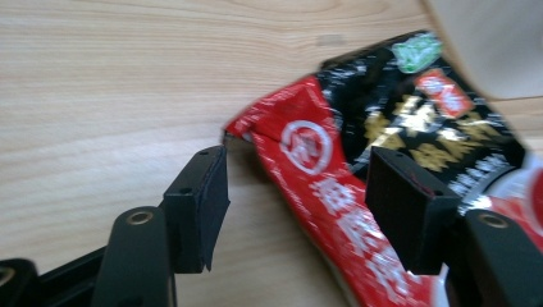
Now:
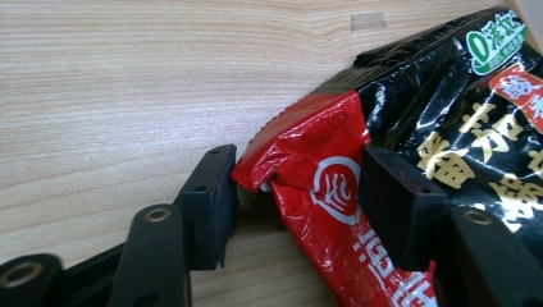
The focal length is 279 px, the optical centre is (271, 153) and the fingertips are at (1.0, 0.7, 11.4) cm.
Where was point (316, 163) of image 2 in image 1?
[287, 123]
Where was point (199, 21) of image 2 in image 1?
[203, 35]
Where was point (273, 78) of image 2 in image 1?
[257, 77]
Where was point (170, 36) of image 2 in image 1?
[181, 45]
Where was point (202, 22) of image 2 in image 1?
[206, 36]
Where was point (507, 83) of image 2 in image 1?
[427, 82]
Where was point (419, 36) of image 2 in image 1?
[366, 48]
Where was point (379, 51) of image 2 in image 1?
[337, 58]
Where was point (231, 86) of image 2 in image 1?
[224, 81]
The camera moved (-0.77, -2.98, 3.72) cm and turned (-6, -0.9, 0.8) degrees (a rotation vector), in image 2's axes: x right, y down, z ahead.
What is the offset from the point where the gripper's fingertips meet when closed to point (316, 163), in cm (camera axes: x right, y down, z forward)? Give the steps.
In image 1: (287, 123)
Lens distortion: small
Without the rotation = (287, 123) rotated by (6, 0.9, -0.8) degrees = (291, 93)
Disparity in y = 93 - 163 = -70 px
Pixels from centre = 93 - 153 = -60 px
Depth = (focal length * move down - pixels from centre * move ahead) / disparity = (279 * (-2.98) - (-60) * 3.72) / (-70) = (-831.42 - (-223.2)) / (-70) = -608.22 / (-70) = 8.7 cm
Right of the camera = (x - centre x) * depth / focal length = (316 - 271) * 8.7 / 279 = 1.4 cm
Down from the camera = (y - centre y) * depth / focal length = (163 - 153) * 8.7 / 279 = 0.3 cm
Offset = (right, down, depth) - fingertips = (1.4, 0.3, 8.7) - (1.0, 0.7, 11.4) = (0.4, -0.4, -2.7) cm
Between the fingers? maybe
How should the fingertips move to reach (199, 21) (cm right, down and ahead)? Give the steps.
In image 1: (203, 35)
Lens distortion: small
Without the rotation = (203, 35) rotated by (6, 0.9, -0.8) degrees = (202, 0)
Disparity in y = 0 - 21 = -21 px
Pixels from centre = 0 - 153 = -153 px
Depth = (focal length * move down - pixels from centre * move ahead) / disparity = (279 * (-2.98) - (-153) * 3.72) / (-21) = (-831.42 - (-569.16)) / (-21) = -262.26 / (-21) = 12.5 cm
Right of the camera = (x - centre x) * depth / focal length = (199 - 271) * 12.5 / 279 = -3.2 cm
Down from the camera = (y - centre y) * depth / focal length = (21 - 153) * 12.5 / 279 = -5.9 cm
Offset = (right, down, depth) - fingertips = (-3.2, -5.9, 12.5) - (1.0, 0.7, 11.4) = (-4.2, -6.6, 1.1) cm
Between the fingers? no
